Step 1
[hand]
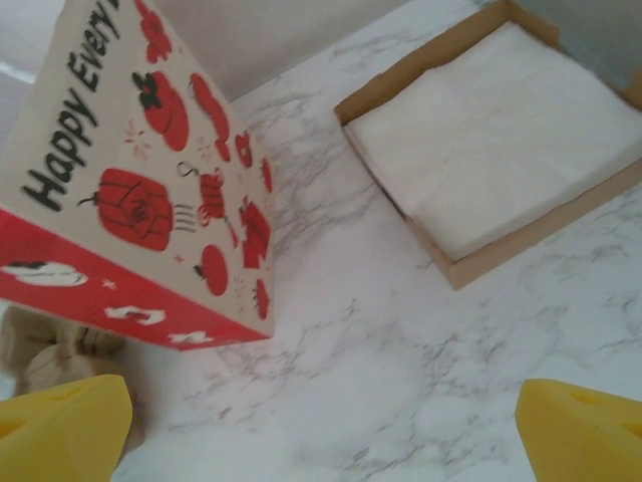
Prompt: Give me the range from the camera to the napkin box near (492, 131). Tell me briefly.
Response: Depth: 0.354m.

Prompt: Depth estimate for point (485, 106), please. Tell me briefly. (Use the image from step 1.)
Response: It's about 0.367m away.

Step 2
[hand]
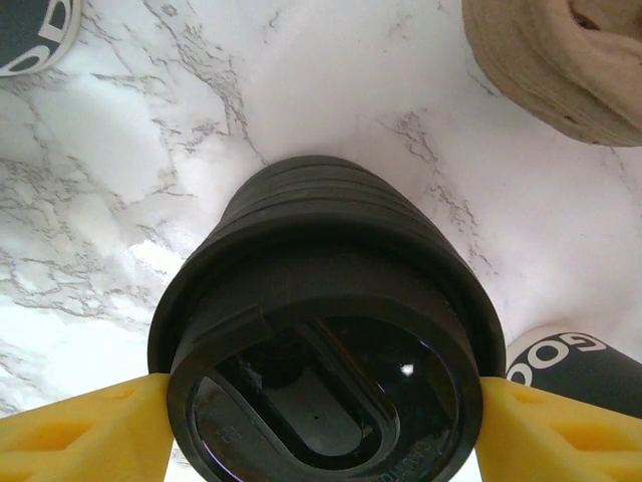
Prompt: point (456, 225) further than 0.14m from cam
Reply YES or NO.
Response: YES

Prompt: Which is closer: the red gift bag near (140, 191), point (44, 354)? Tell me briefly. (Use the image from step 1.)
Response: The red gift bag near (140, 191) is in front.

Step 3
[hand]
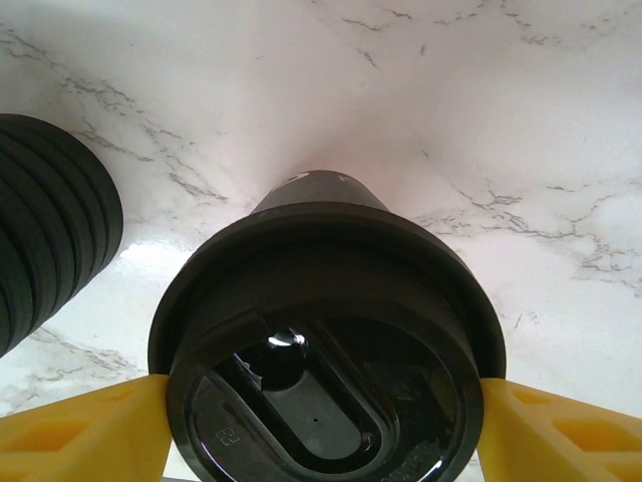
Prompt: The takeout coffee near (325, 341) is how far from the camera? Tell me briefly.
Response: Depth: 0.076m.

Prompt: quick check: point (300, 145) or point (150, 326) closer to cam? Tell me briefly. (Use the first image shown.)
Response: Point (150, 326), I think.

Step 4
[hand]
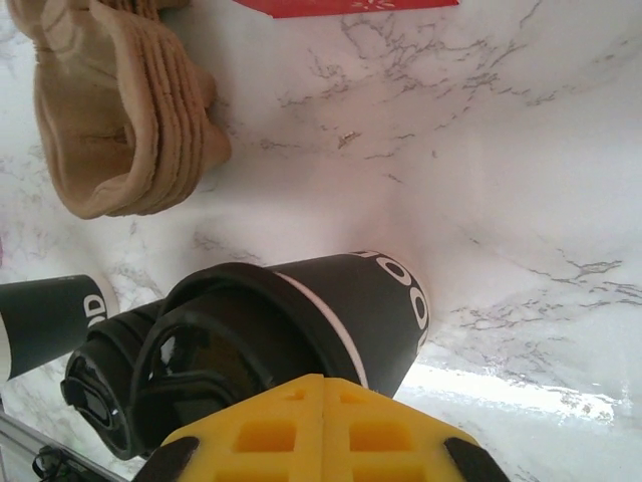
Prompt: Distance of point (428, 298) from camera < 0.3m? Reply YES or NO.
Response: YES

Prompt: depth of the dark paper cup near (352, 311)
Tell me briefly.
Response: Maybe 0.128m.

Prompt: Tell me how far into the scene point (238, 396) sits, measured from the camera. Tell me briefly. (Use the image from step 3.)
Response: Somewhere near 0.082m.

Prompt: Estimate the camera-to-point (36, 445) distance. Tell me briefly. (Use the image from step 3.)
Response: Maybe 0.068m.

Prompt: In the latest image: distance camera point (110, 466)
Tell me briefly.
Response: That's 0.448m.

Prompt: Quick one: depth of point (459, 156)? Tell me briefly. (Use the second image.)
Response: Maybe 0.188m.

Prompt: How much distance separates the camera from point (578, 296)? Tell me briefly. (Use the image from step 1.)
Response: 0.301m.

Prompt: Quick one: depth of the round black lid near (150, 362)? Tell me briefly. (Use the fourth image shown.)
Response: Close to 0.130m.

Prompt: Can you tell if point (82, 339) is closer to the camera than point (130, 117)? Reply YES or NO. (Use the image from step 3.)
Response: NO

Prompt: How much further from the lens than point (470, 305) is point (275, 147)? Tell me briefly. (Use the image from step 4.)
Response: It's 0.051m farther away.

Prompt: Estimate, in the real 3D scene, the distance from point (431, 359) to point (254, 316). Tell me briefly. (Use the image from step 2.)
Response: About 0.036m.

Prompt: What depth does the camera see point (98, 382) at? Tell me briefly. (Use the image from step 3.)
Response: Roughly 0.240m from the viewpoint.

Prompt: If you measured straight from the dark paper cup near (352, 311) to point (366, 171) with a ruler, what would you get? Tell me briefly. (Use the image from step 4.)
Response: Close to 0.105m.

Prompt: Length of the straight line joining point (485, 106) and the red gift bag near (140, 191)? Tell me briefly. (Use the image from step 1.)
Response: approx 0.309m

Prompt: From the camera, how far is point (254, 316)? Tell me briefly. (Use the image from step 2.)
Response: I'd estimate 0.072m.

